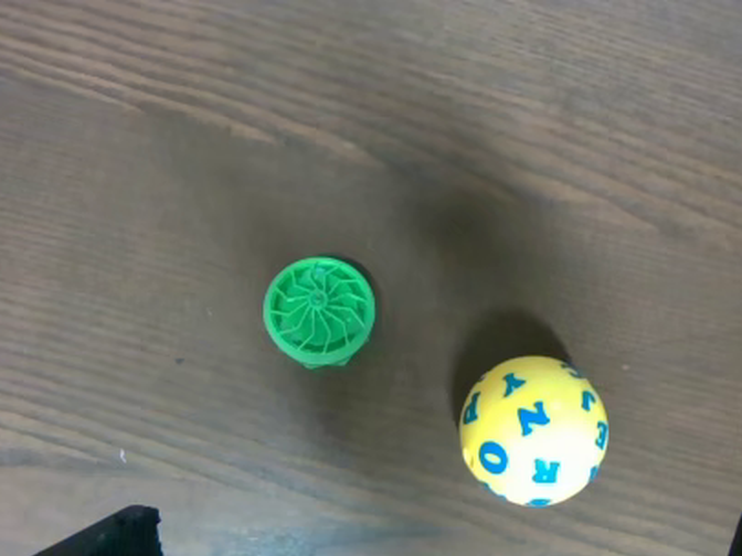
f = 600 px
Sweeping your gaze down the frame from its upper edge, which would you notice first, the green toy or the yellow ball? the green toy
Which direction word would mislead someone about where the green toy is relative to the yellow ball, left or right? right
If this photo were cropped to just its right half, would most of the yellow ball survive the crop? yes
